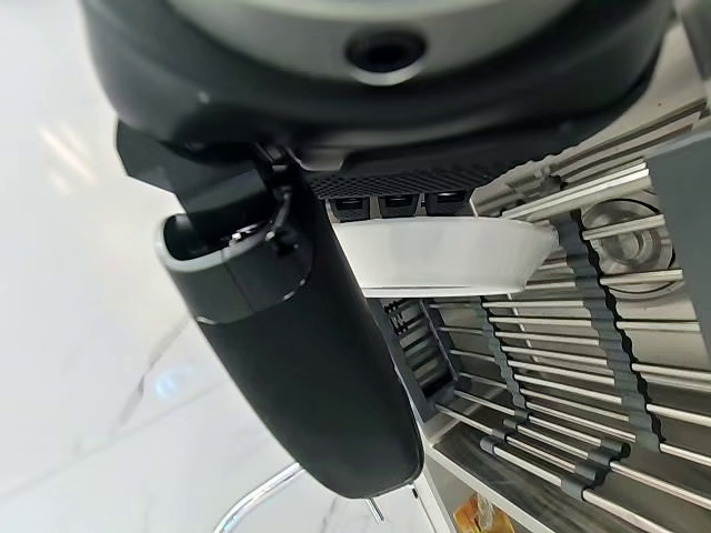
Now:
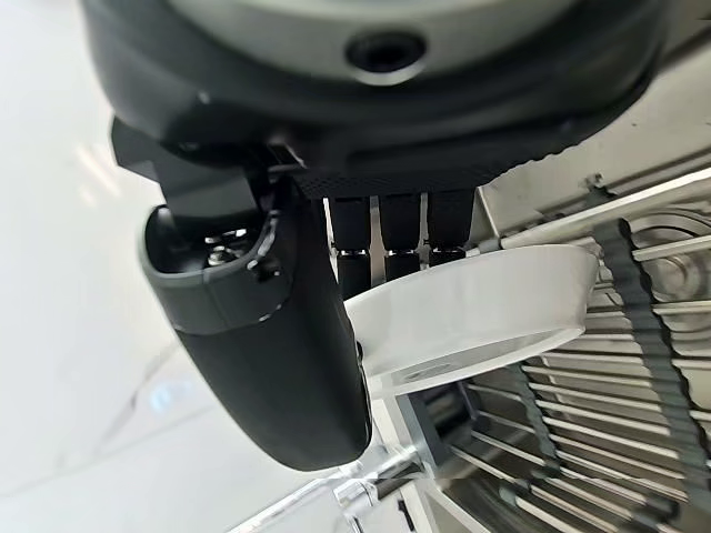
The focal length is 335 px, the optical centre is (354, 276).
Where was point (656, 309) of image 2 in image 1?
[601, 280]
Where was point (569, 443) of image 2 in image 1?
[535, 395]
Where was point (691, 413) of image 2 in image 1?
[633, 366]
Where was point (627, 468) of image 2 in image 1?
[582, 413]
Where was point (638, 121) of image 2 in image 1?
hidden
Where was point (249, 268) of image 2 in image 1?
moved
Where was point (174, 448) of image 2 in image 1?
[183, 427]
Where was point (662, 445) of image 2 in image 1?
[610, 393]
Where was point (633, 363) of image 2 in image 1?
[584, 326]
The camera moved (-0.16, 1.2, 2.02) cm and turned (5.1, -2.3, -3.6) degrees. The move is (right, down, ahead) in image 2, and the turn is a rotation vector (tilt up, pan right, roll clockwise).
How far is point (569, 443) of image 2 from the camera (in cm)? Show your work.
Same point in image 1: (535, 395)
Lens distortion: small
Without the rotation = (535, 395) rotated by (-5.1, 2.3, 3.6) degrees = (551, 445)
Disparity in x = 551 − 569 = -18 px
Pixels from centre = 551 − 354 = 197 px
Depth = (focal length × move right − pixels from centre × move ahead) / disparity = (335 × (-0.16) − 197 × 2.02) / (-18) = (-53.6 − 397.94) / (-18) = -451.54 / (-18) = 25.1 cm
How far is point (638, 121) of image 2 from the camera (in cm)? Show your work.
Same point in image 1: hidden, so can't triangulate
Depth by eye ≈ 14.7 cm
